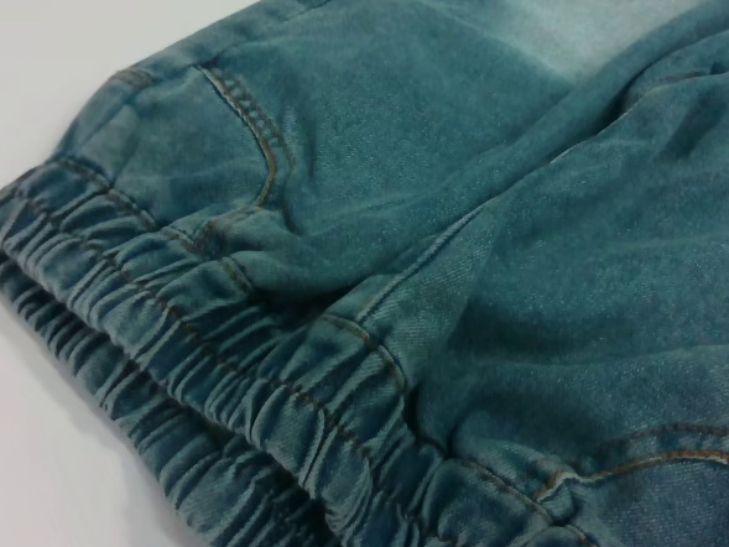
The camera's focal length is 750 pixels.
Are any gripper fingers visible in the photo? No, none are visible.
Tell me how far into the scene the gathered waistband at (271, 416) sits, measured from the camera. 0.201 m.
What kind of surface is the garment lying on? It is lying on a plain, whitish surface.
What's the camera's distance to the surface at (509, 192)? I'd estimate 0.270 m.
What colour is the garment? The garment is a faded teal-blue.
